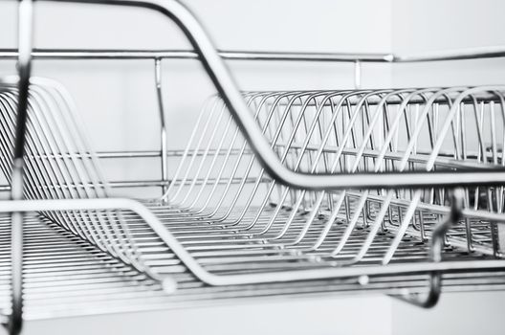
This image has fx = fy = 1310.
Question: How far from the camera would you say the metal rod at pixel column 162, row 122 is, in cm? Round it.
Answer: 118 centimeters

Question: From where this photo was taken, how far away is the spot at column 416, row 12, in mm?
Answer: 1363 millimeters

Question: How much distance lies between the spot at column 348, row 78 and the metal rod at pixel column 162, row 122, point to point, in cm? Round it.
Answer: 29 centimeters

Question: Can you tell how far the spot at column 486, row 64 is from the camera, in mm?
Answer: 1190 millimeters

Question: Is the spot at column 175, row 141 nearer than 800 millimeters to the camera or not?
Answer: nope

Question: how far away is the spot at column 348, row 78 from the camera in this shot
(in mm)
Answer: 1397 millimeters

